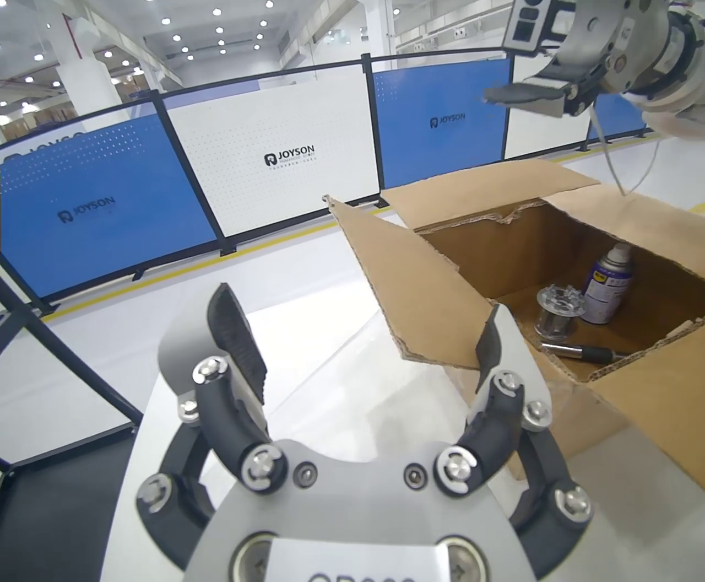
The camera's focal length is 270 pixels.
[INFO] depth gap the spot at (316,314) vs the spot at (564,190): 11.9 cm
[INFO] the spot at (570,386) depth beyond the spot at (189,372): 7.8 cm
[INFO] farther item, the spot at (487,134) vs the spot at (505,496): the spot at (487,134)
